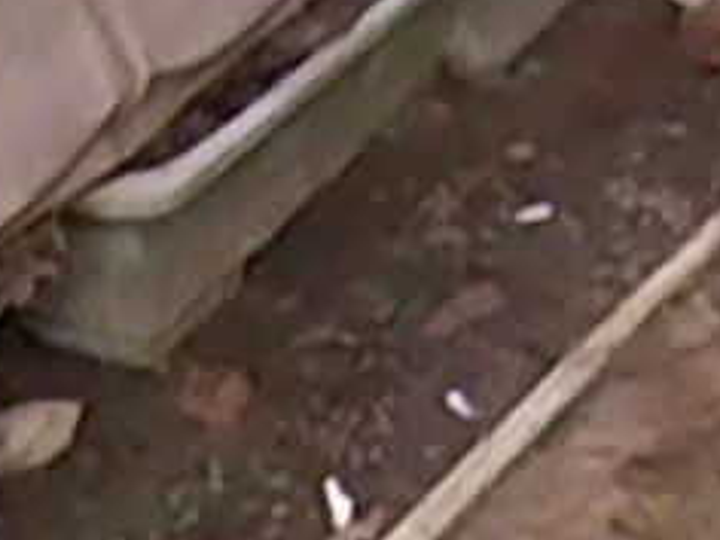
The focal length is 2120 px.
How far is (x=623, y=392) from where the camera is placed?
1309mm

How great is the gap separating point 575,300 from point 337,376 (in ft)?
0.567

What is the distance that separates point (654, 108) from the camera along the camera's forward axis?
1.624 meters

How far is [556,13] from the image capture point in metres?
1.723

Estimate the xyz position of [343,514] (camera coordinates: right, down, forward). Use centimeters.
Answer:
(-1.0, 13.9, 121.2)

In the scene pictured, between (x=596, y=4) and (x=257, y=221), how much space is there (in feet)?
1.699

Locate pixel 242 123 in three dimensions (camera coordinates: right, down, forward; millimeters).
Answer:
(-72, -90, 1305)

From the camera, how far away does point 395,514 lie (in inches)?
47.71

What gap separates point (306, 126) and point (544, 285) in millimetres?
193

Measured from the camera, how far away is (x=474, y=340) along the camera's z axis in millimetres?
1349

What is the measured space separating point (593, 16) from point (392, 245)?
42.3 centimetres

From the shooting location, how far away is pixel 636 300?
4.559 ft

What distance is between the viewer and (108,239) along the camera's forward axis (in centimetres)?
127.0

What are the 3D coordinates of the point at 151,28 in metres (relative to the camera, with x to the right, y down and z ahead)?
(-0.106, -0.122, 1.072)

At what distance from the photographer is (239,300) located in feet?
4.460

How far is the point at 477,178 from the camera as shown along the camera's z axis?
1.513m
